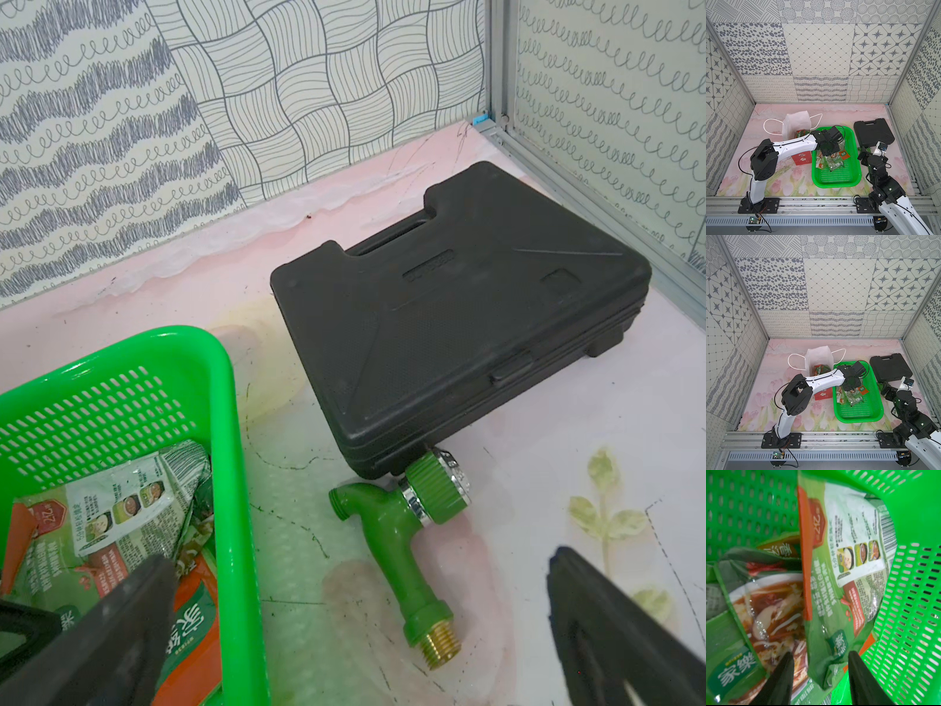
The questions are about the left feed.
- sideways move needed to align with the black case at (457, 318)? Round it.
- right: 7 cm
- gripper pushed 40 cm where it points... still short of the black case at (457, 318)?
- no
- Give me the fingertip distance to the green tap at (406, 551). Round it.
- 15 cm
